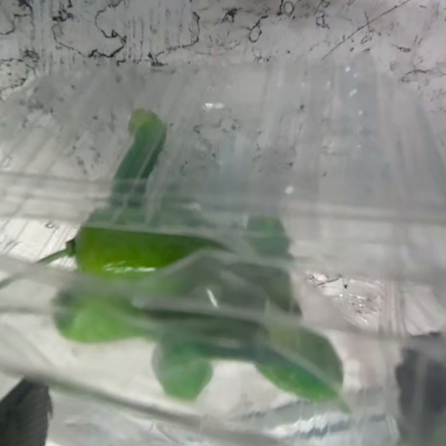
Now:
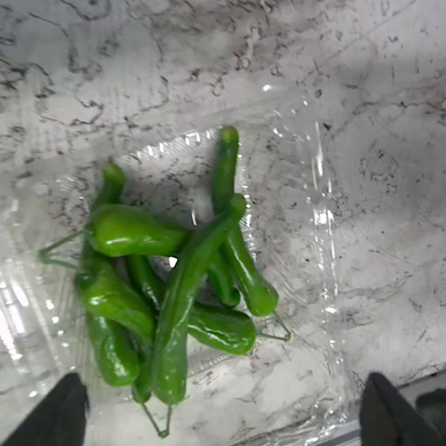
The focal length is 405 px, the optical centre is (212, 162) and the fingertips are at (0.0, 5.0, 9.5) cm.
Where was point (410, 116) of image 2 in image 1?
out of view
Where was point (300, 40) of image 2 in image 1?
out of view
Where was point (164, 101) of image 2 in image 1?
[194, 40]
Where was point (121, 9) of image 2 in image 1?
out of view
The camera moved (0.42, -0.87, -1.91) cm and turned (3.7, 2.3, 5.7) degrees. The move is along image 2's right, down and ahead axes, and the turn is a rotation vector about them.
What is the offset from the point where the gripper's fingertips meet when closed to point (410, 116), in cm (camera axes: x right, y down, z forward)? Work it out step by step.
Same point in image 1: out of view, so can't triangulate
Estimated depth ≈ 25.1 cm
Right of the camera ≈ 12.3 cm
Down from the camera ≈ -2.7 cm
Offset = (right, down, depth) - fingertips = (12.3, -2.7, 25.1) - (0.0, 5.0, 9.5) = (12.3, -7.7, 15.6) cm
Between the fingers? no
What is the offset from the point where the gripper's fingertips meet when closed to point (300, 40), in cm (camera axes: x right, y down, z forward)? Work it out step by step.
Same point in image 1: out of view, so can't triangulate
Estimated depth ≈ 21.6 cm
Right of the camera ≈ 4.7 cm
Down from the camera ≈ -6.1 cm
Offset = (right, down, depth) - fingertips = (4.7, -6.1, 21.6) - (0.0, 5.0, 9.5) = (4.7, -11.1, 12.1) cm
Between the fingers? no
